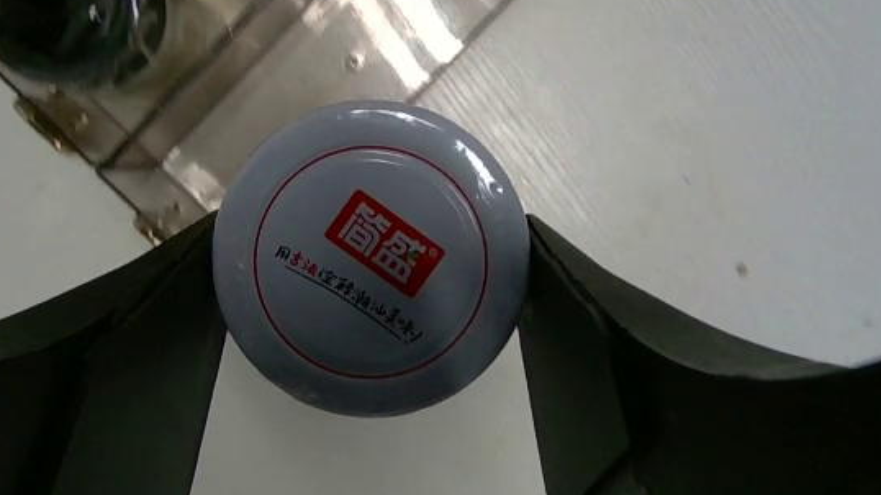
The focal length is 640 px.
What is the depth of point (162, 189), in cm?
34.0
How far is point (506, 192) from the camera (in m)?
0.123
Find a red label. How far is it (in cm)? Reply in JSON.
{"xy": [367, 231], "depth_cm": 12.1}
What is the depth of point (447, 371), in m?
0.124
